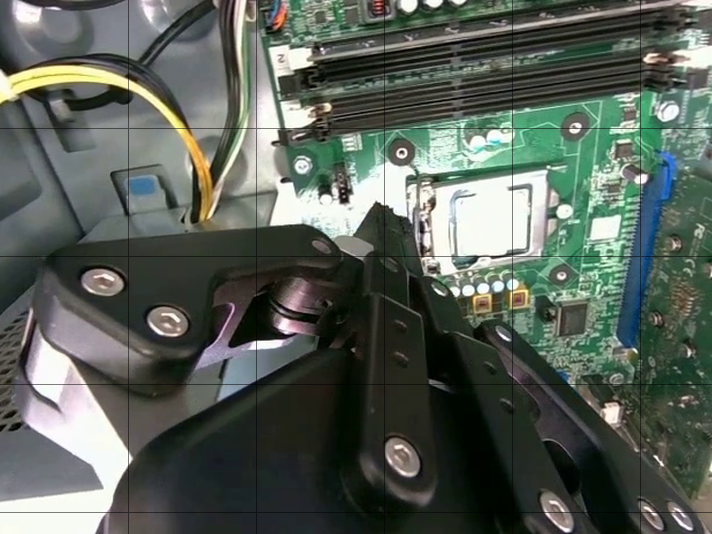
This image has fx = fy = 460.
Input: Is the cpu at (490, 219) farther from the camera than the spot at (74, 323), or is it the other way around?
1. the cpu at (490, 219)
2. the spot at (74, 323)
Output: 1
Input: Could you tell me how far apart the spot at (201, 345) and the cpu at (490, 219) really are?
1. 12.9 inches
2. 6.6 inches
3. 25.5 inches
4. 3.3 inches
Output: 2
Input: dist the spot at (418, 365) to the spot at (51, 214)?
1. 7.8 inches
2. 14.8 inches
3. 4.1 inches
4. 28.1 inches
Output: 1
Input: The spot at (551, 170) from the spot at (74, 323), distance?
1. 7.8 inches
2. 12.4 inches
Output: 1
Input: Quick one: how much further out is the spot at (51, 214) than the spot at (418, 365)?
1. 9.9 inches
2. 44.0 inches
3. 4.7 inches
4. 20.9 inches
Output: 3
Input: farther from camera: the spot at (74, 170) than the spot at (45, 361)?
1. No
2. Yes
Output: 2
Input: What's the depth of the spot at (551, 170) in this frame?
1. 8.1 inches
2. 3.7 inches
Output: 1
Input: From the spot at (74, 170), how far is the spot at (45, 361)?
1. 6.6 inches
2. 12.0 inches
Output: 1
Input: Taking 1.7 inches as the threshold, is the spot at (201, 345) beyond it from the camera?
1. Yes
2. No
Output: 1
